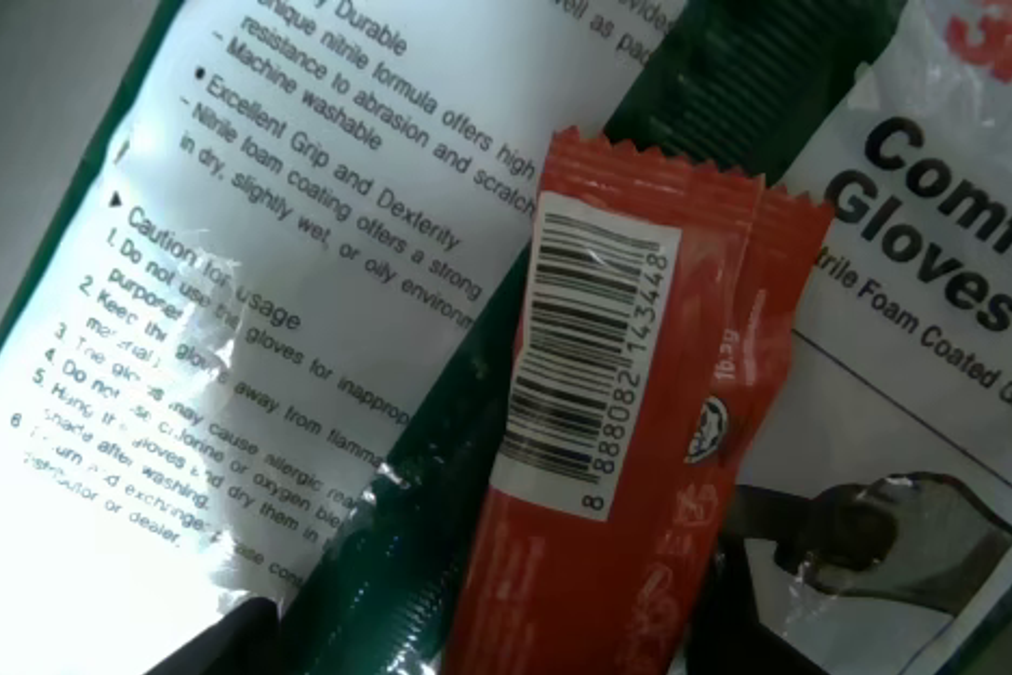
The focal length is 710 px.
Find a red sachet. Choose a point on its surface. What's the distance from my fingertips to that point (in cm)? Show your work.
Where the fingertips would meet: at (473, 639), depth ≈ 9.5 cm
Red sachet: at (626, 433), depth ≈ 7.7 cm
Ahead = object depth − fingertip depth = 7.7 − 9.5 = -1.8 cm
Right of the fingertips ≈ 1.7 cm
Down from the fingertips ≈ -2.9 cm
Distance = √(ahead² + right² + down²) = √((-1.8)² + 1.7² + (-2.9)²) = 3.8 cm
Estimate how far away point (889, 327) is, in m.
0.082
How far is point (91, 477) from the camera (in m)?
0.094
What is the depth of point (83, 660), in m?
0.100
